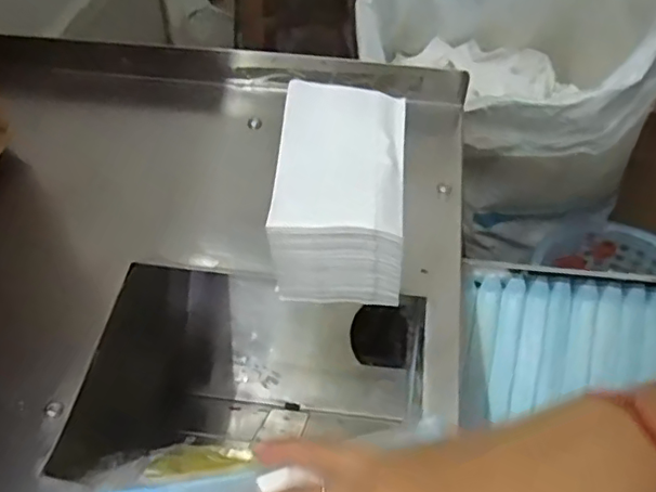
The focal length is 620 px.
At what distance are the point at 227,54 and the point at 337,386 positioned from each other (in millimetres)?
266

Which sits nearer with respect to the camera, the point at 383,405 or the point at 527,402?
the point at 527,402

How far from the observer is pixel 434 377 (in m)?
0.319

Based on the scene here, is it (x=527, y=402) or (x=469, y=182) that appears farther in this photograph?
(x=469, y=182)

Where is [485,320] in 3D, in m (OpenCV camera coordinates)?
(0.101, 0.047, 0.398)

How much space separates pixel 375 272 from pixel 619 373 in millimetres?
181

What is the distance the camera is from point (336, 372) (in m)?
0.489

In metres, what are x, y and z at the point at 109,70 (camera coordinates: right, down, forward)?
(-0.168, -0.134, 0.479)

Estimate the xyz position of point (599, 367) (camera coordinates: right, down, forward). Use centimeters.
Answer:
(16.8, 7.5, 38.5)

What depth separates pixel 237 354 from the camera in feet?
1.603

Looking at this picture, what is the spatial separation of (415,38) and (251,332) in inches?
26.69

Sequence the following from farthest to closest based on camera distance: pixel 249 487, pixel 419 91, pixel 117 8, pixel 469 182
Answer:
pixel 117 8 > pixel 469 182 > pixel 419 91 > pixel 249 487

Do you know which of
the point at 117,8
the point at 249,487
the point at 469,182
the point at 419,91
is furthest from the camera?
the point at 117,8

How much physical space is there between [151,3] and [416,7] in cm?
77.4

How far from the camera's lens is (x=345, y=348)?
49.0 centimetres

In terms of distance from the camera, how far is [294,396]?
486 mm

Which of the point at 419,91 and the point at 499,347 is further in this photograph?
the point at 419,91

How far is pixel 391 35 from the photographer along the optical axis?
101.0 cm

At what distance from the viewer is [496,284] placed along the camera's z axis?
15.76 inches

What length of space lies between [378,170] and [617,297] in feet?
0.611

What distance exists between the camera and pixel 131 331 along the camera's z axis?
48.7 centimetres

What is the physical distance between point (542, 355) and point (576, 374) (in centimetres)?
2.2

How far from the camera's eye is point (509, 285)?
1.309 feet
